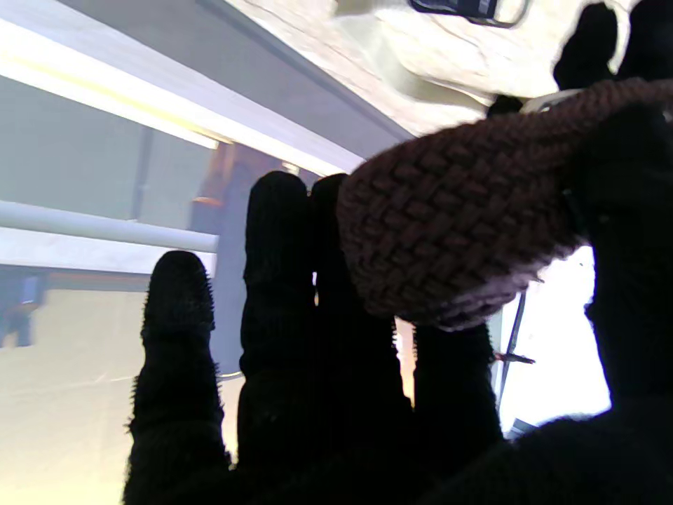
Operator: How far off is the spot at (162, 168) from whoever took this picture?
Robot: 0.361 m.
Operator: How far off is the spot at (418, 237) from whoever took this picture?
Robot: 0.077 m.
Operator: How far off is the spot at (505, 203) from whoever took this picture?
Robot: 0.072 m.
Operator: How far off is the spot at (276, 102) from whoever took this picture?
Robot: 0.450 m.
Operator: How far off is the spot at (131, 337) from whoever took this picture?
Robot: 0.349 m.
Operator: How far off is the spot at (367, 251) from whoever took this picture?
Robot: 0.082 m.
